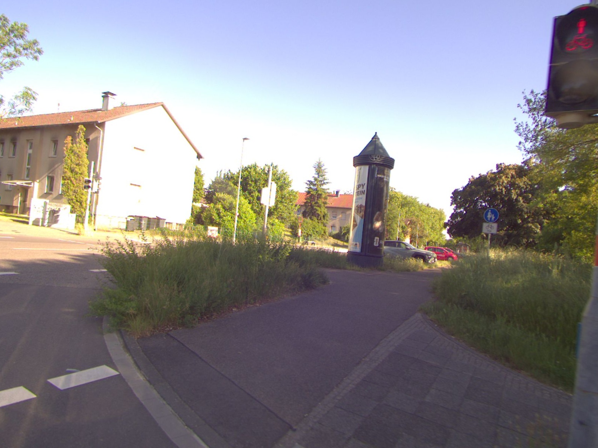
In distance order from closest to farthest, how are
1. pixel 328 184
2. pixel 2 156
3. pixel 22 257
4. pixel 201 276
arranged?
1. pixel 201 276
2. pixel 22 257
3. pixel 2 156
4. pixel 328 184

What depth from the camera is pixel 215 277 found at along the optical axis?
236 inches

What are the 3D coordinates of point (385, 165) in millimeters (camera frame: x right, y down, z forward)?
(3490, -2247, 14763)

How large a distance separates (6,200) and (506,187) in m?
54.4

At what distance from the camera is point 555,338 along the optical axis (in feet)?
17.5

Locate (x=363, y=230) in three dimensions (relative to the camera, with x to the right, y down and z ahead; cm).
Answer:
(259, 24, 1471)

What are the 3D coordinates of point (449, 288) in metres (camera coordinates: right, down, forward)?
(3.23, 1.34, 7.84)

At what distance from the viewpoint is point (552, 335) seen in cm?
545

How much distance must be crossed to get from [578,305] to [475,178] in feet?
146

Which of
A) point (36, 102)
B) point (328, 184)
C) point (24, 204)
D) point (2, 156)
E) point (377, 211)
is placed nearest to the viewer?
point (377, 211)

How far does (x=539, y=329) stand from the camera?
5.58m

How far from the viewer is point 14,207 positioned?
104 feet

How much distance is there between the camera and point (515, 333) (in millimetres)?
4996

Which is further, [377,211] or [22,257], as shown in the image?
[377,211]

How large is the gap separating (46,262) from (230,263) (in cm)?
553

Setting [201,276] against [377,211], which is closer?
[201,276]

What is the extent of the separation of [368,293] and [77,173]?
67.5 ft

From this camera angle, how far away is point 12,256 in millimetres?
9692

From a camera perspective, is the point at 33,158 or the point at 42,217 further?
the point at 33,158

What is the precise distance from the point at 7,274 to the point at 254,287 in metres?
5.07

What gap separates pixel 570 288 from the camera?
20.8ft

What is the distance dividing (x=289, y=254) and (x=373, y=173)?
7885mm

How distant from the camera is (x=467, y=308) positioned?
6.75 m
